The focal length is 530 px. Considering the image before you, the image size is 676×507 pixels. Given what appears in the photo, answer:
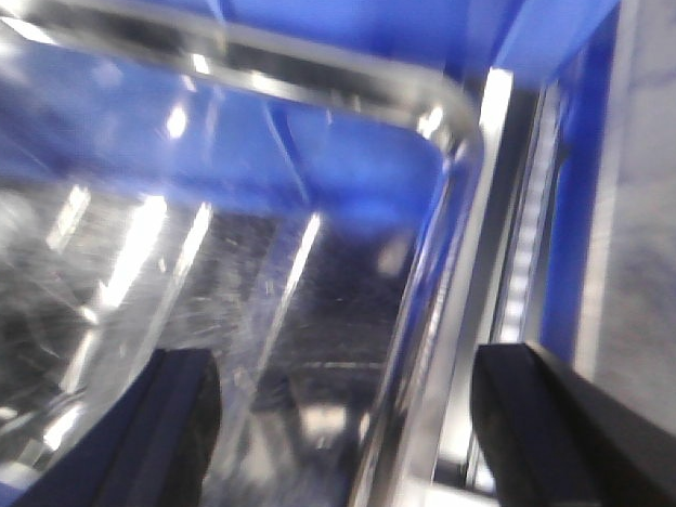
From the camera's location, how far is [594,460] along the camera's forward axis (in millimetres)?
81

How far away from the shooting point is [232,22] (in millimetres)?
234

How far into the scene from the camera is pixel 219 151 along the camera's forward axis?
0.903 feet

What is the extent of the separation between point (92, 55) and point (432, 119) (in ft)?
0.51

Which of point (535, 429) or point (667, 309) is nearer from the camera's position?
point (535, 429)

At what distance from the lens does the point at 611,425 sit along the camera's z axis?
3.24 inches

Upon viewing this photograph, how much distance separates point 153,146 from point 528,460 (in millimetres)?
239

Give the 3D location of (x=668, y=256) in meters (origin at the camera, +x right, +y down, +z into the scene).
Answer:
(0.126, 0.001, 0.208)

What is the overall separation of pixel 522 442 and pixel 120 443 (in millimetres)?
64

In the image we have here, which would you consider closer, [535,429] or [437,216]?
[535,429]

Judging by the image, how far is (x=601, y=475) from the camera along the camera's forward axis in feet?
0.26

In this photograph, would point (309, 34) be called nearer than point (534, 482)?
No

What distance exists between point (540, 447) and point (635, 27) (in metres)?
0.24

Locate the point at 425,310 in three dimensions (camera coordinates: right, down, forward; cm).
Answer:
(3.9, 2.5, 24.1)

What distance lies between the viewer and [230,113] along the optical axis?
256 mm

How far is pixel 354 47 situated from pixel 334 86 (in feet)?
0.12

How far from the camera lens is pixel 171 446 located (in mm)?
86

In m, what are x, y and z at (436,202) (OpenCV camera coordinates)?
(0.045, -0.024, 0.244)

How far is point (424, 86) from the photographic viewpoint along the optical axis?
0.21m

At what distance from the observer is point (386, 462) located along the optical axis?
0.23 meters

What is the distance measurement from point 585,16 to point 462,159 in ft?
0.24
